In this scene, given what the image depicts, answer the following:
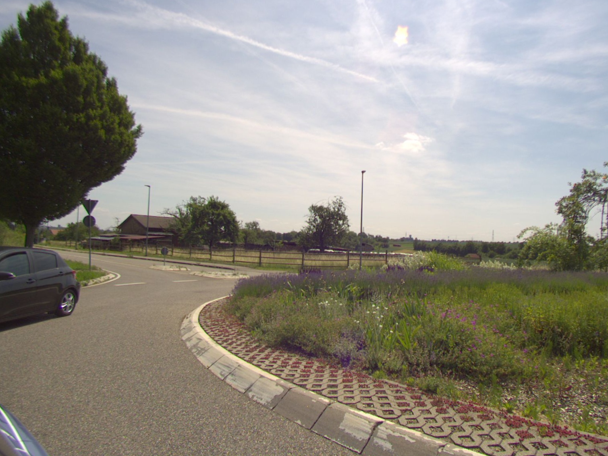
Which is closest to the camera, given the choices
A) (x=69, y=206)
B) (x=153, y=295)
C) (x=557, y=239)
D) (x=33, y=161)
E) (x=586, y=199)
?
(x=557, y=239)

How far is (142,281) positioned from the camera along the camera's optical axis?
19.8 m

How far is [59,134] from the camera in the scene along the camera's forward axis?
15.9 metres

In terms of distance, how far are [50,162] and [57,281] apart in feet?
32.4

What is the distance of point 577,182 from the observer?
37.0 ft

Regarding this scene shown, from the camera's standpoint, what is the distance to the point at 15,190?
16.1 m

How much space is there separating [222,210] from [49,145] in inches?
1658

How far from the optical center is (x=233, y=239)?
5711cm

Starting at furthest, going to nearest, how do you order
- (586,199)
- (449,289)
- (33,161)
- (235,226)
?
(235,226) > (33,161) > (586,199) > (449,289)

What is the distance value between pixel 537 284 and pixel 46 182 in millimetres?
17408

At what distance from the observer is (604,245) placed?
9817 millimetres

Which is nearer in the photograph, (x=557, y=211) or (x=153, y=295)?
(x=557, y=211)

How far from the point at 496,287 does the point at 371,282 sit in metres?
2.12

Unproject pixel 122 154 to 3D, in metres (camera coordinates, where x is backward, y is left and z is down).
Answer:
(-18.26, 8.00, -3.15)

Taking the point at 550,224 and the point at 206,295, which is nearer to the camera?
the point at 550,224

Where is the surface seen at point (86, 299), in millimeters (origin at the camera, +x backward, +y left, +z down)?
(-9722, 5064, 1613)

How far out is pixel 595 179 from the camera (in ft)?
36.2

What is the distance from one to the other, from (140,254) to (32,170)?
37366mm

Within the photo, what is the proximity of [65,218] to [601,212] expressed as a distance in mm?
20798

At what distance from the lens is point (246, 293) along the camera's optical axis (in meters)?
15.1

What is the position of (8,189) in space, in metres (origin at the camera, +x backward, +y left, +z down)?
(-16.07, 11.26, -1.42)

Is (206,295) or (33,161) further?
(33,161)

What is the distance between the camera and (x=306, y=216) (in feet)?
175
